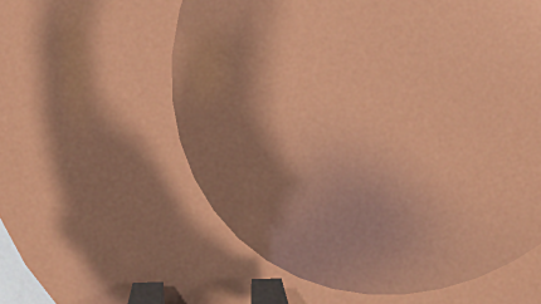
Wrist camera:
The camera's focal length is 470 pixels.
the plate located at column 313, row 143 depth:
14cm.
the spot at column 312, row 288 vs the spot at column 144, row 79 closest:
The spot at column 144, row 79.
sensor-to-spot at column 193, row 254 distance:
14cm.
